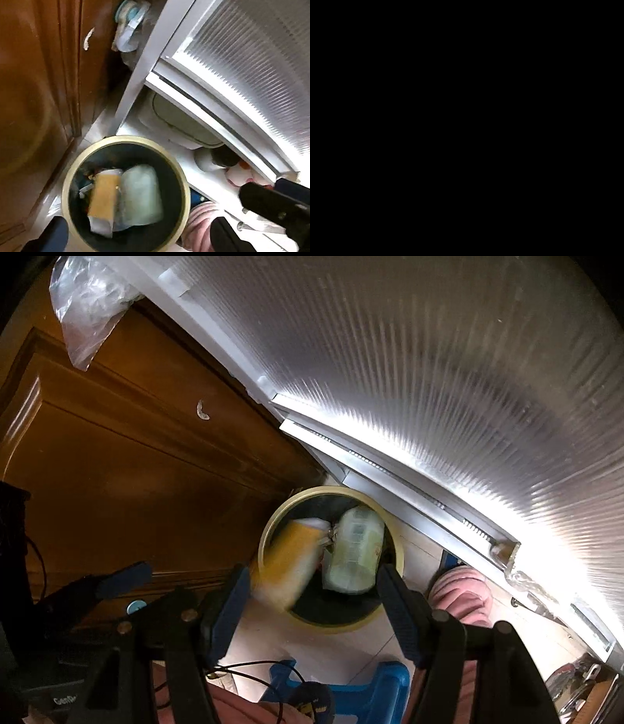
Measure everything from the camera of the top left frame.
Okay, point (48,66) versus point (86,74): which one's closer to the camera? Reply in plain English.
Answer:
Depth-wise, of point (48,66) and point (86,74), the nearer is point (48,66).
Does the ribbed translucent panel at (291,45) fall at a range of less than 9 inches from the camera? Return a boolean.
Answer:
true
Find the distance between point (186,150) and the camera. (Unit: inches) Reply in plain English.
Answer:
The depth at point (186,150) is 21.6 inches.
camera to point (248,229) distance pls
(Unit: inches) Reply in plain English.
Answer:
Point (248,229) has a depth from the camera of 25.0 inches.
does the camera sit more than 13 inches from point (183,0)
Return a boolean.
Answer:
false
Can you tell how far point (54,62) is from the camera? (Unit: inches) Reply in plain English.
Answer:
In camera coordinates, point (54,62) has a depth of 6.5 inches.
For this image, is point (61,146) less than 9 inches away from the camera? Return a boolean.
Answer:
false
